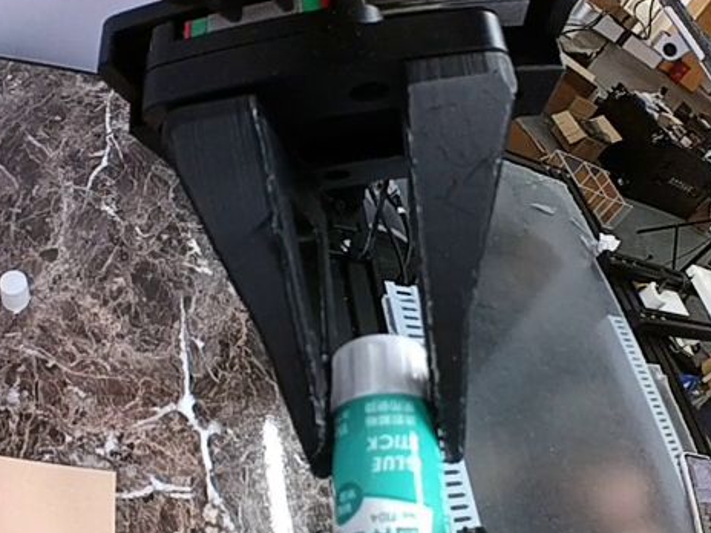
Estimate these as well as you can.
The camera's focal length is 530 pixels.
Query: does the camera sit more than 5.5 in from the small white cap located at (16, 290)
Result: yes
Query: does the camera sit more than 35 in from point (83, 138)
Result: no
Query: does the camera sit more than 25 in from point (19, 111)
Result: no
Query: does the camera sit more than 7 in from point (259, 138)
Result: no
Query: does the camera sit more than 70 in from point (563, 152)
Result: yes
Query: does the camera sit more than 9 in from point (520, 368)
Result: yes
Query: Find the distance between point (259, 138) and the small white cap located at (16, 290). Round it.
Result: 14 in
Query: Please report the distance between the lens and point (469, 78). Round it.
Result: 4 in
